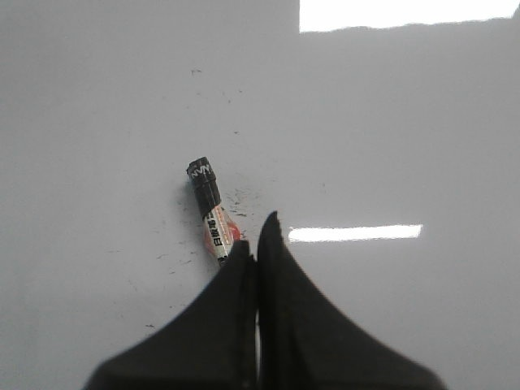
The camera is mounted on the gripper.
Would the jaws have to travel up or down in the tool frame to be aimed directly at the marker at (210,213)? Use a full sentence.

To aim directly at the marker at (210,213), the end effector must shift, in its own frame, down.

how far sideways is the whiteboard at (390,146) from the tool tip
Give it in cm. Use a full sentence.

The left-right offset of the whiteboard at (390,146) with respect to the end effector is 12 cm right.

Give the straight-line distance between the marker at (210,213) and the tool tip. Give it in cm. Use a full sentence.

The distance from the fingertips to the marker at (210,213) is 20 cm.

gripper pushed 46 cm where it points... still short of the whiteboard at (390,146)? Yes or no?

no

